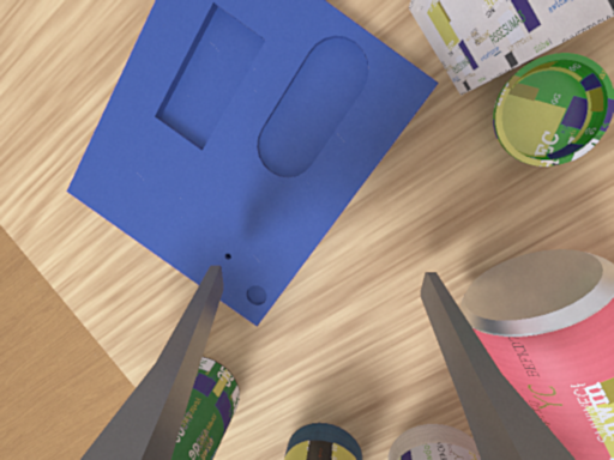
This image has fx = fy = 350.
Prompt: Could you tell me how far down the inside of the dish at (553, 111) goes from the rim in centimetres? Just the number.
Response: 1.0

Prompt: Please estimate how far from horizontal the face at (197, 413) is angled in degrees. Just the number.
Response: 90

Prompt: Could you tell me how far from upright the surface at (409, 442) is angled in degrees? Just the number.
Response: 0

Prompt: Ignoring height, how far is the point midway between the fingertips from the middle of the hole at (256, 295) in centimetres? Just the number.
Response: 4.8

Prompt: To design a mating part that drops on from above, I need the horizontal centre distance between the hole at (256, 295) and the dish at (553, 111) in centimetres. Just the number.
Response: 18.2

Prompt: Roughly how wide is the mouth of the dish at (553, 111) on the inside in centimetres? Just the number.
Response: 4.5

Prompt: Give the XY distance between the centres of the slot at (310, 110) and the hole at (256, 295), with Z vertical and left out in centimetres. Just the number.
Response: 11.2

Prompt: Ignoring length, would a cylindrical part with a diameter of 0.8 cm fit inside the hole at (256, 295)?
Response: Yes

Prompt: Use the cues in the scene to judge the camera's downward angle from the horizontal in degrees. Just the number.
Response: 74

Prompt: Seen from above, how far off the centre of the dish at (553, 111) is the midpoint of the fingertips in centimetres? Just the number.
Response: 13.4

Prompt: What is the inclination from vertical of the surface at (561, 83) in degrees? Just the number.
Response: 90

